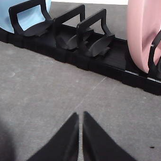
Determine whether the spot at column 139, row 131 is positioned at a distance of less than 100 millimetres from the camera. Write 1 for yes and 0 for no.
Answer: 0
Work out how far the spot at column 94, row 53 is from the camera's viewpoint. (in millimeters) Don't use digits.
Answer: three hundred eighty-one millimetres
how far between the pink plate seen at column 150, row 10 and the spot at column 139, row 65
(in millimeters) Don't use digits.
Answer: one hundred twenty-one millimetres
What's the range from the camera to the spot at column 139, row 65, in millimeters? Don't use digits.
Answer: three hundred millimetres
